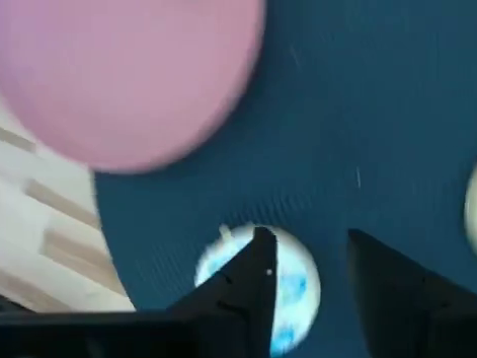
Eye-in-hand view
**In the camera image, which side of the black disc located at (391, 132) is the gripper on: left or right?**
left

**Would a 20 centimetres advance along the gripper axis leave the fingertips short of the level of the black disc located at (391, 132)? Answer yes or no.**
no

